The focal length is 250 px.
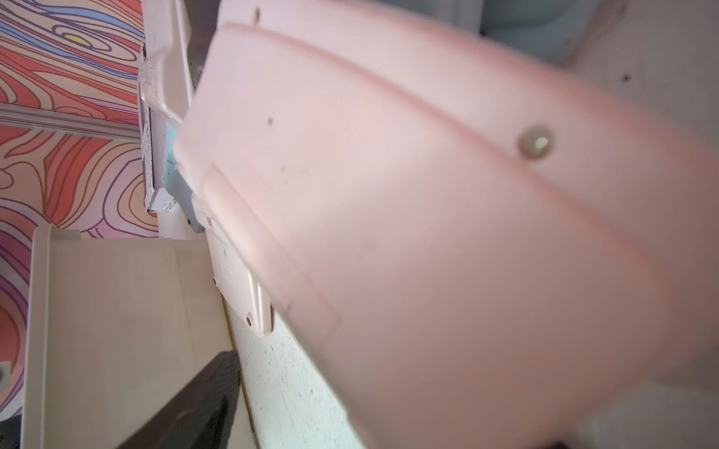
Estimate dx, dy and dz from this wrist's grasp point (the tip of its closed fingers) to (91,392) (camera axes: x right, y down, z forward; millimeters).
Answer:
(-210, 78, 110)

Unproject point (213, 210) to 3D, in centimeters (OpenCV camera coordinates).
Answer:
(-3.7, -0.4, 7.0)

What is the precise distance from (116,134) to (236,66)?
897 mm

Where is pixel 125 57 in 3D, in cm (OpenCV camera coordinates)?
(-45.7, -32.1, 51.8)

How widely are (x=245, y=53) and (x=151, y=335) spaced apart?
0.953ft

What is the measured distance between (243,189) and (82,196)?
0.86 metres

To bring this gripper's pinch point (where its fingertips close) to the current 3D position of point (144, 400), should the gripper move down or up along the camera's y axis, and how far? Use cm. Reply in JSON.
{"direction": "down", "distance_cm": 9.5}

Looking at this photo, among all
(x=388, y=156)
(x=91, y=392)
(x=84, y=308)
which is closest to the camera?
(x=388, y=156)

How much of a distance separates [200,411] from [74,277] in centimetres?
28.5

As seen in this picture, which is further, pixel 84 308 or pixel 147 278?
pixel 147 278

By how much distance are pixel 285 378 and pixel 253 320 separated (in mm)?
51

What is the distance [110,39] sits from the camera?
1.567ft

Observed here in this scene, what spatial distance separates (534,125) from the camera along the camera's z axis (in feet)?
0.14

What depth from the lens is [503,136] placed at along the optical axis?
0.04 meters

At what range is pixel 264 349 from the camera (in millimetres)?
231

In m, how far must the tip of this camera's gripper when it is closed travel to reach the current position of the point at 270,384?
0.17

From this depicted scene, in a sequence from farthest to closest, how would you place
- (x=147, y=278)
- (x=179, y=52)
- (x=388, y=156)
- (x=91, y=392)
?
1. (x=147, y=278)
2. (x=91, y=392)
3. (x=179, y=52)
4. (x=388, y=156)

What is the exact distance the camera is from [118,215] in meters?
0.68

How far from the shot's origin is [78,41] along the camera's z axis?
1.543 ft

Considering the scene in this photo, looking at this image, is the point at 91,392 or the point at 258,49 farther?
the point at 91,392

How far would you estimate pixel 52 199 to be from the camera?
1.976 ft

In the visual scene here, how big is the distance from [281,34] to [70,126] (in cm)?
91.9

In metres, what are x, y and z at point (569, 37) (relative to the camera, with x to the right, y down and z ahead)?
(0.061, -0.048, 0.069)

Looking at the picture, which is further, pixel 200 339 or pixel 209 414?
pixel 200 339

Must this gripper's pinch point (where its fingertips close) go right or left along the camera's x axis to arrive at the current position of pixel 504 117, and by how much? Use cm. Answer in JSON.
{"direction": "right", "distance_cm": 2.6}

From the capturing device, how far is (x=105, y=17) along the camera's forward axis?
441 millimetres

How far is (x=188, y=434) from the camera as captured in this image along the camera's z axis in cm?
6.5
